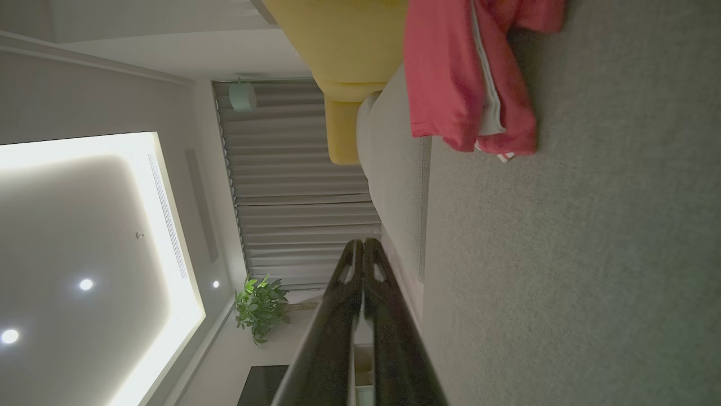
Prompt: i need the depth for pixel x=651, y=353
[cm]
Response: 10.0 cm

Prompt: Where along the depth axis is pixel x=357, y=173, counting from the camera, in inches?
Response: 147.8 in

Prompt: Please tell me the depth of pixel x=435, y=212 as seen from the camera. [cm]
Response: 34.5 cm

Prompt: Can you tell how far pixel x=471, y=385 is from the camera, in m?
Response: 0.244 m

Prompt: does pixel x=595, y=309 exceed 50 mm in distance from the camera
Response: yes

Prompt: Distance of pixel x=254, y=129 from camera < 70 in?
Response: no

